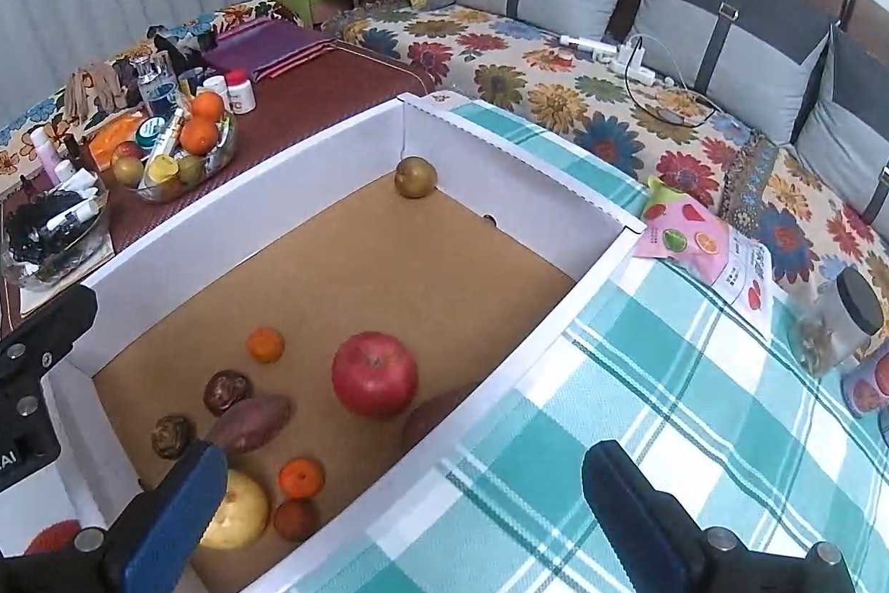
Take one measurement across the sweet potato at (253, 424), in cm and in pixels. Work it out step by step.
Physical span ≈ 3.9 cm
Edges: (235, 404), (268, 442)
Span in pixels = √((268 − 235)² + (442 − 404)²) = 50 px
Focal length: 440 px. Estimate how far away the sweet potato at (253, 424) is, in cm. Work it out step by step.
Distance = focal length × physical span ÷ span in pixels = 440 × 3.9 ÷ 50 = 34.3 cm
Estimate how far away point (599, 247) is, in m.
0.390
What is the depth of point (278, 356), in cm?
38.8
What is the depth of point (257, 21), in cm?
106.4
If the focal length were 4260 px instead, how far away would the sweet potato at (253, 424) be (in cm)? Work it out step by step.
Distance = focal length × physical span ÷ span in pixels = 4260 × 3.9 ÷ 50 = 332.3 cm
